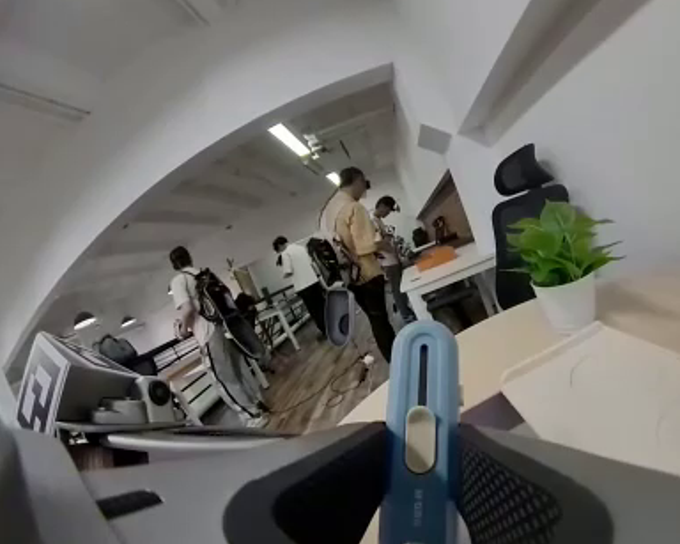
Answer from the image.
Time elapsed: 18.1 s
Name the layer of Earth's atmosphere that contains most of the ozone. Most of the ozone is in the stratosphere.
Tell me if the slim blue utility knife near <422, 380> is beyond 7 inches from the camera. No.
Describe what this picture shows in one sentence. A wide-angle view of a bright office-like room shows a gripper holding a blue cutter with a pale slider near a desk with a potted plant, while several people stand in the background, some wearing backpacks.
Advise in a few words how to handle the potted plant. Hold the white pot, not the leaves.
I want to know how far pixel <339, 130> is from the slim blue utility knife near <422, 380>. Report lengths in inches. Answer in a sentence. That's roughly 165.3 inches.
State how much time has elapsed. The elapsed time is 18.1 seconds.
